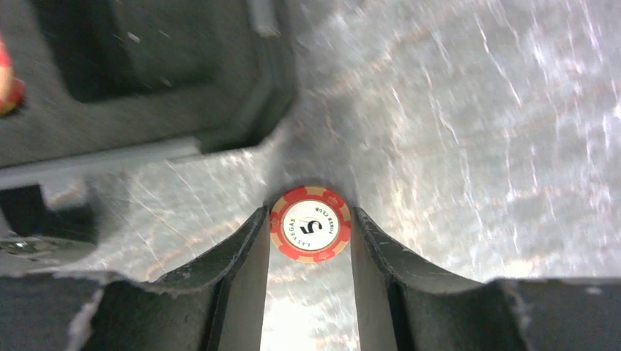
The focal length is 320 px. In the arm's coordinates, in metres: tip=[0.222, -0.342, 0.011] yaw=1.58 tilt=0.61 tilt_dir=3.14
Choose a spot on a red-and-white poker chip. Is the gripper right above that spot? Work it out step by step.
Red-and-white poker chip: pixel (310, 232)
Where the gripper would land: (311, 216)
Gap right in the image ≈ 0.000 m
Gap up in the image ≈ -0.006 m
Image right, in the arm's axes = (cos(yaw), sin(yaw)) = (cos(1.58), sin(1.58)) = (-0.009, 1.000)
Image up, in the arm's axes = (-sin(yaw), cos(yaw)) = (-1.000, -0.009)
Move = gap right × image right + gap up × image up = 0.000 × (-0.009, 1.000) + (-0.006) × (-1.000, -0.009) = (0.006, 0.000) m
New position = tip + move = (0.222, -0.342) + (0.006, 0.000) = (0.228, -0.342) m
Distance to move = √(0.006² + 0.000²) = 0.006 m
Lined up (within 0.02 m)? 0.006 < 0.02, so yes
